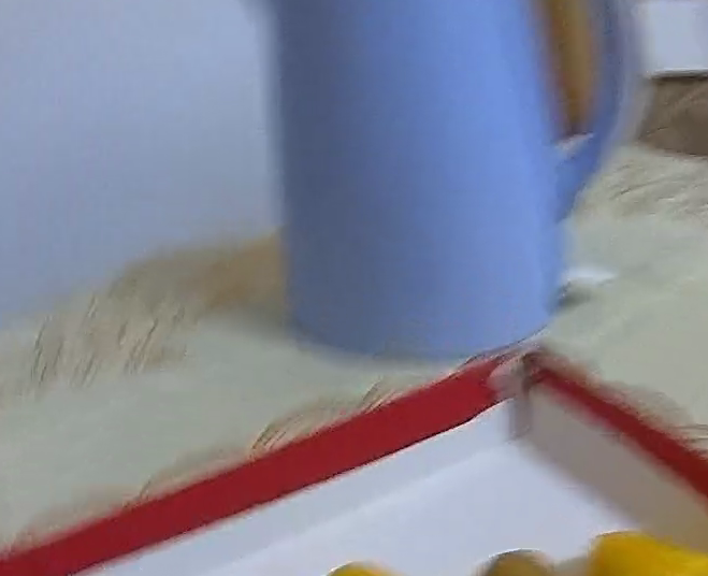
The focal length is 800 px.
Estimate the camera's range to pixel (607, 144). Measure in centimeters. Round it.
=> around 40 centimeters
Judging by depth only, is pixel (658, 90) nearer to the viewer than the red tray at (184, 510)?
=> no
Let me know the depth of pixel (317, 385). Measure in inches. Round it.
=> around 15 inches
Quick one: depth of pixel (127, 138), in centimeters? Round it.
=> around 97 centimeters
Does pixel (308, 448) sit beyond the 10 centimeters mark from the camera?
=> yes
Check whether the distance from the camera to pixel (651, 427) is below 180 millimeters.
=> no
